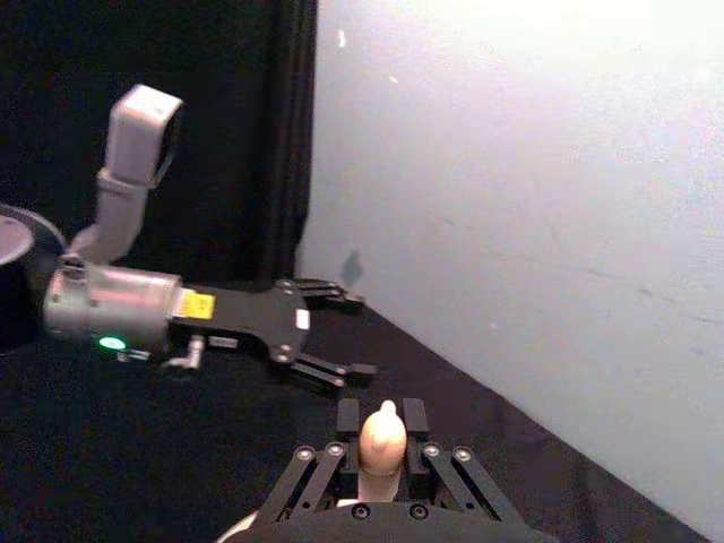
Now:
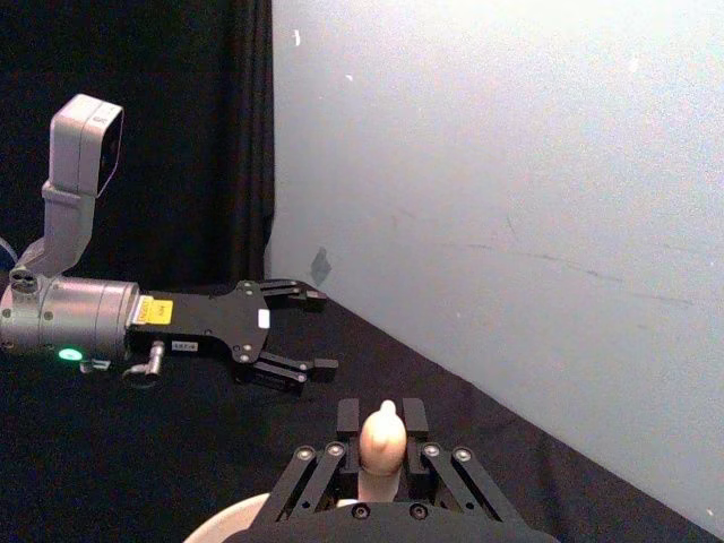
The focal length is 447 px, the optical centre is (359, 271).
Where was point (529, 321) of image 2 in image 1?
[571, 337]
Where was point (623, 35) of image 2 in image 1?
[693, 42]
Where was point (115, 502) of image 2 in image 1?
[146, 493]
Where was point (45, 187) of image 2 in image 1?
[101, 175]
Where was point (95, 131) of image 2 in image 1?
[153, 122]
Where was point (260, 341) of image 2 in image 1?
[298, 341]
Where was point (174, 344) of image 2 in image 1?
[213, 339]
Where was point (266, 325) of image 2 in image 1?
[304, 325]
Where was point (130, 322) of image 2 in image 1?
[172, 315]
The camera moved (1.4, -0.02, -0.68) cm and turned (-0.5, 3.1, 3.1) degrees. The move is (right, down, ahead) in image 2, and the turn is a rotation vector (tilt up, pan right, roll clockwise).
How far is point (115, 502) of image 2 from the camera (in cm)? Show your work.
Same point in image 1: (146, 493)
Lens distortion: small
Without the rotation = (146, 493) rotated by (0.5, -3.1, -3.1) degrees = (129, 506)
Shift in x = 129 - 115 = 14 px
Pixels from centre = 129 - 359 = -230 px
Depth = (focal length * move right - pixels from centre * move ahead) / shift = (447 * 1.4 - (-230) * (-0.68)) / 14 = (625.8 - 156.4) / 14 = 469.4 / 14 = 33.5 cm
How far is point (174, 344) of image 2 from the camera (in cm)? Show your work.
Same point in image 1: (213, 339)
Lens distortion: small
Without the rotation = (213, 339) rotated by (0.5, -3.1, -3.1) degrees = (190, 345)
Shift in x = 190 - 174 = 16 px
Pixels from centre = 190 - 359 = -169 px
Depth = (focal length * move right - pixels from centre * move ahead) / shift = (447 * 1.4 - (-169) * (-0.68)) / 16 = (625.8 - 114.92) / 16 = 510.88 / 16 = 31.9 cm
